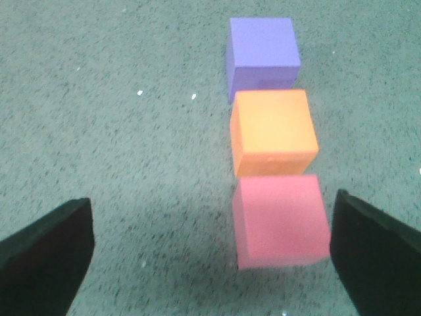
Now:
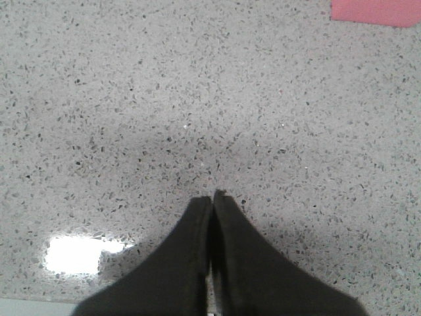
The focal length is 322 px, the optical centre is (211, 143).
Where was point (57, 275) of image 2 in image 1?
out of view
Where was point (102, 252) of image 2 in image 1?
out of view
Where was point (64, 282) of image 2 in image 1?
out of view
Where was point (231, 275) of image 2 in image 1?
on the gripper
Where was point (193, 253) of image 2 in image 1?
on the gripper
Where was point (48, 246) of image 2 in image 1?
out of view
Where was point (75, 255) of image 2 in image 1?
out of view
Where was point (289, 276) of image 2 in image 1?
on the gripper
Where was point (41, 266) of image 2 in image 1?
out of view
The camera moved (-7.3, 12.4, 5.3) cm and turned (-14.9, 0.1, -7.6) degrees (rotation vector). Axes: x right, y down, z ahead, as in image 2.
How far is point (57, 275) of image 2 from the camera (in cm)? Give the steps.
Match in image 1: out of view, so can't triangulate
Depth by eye ≈ 18.1 cm
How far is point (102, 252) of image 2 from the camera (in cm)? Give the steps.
Match in image 1: out of view, so can't triangulate
Depth by eye ≈ 18.5 cm
